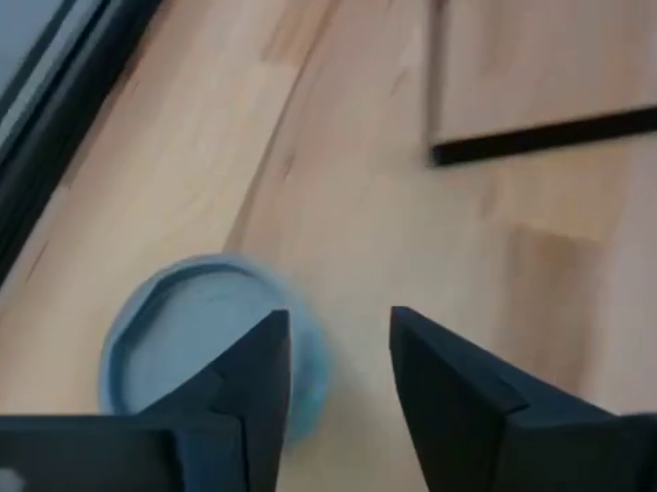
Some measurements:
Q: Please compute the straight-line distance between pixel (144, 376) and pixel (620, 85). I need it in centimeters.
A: about 19.7 centimeters
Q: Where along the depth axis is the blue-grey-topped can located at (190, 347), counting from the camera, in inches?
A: about 5.3 inches
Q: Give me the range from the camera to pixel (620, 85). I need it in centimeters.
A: about 17.2 centimeters
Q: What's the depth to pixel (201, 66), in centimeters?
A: about 21.7 centimeters
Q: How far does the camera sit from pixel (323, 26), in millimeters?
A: about 211 millimeters
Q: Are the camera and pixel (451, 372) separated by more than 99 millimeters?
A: no
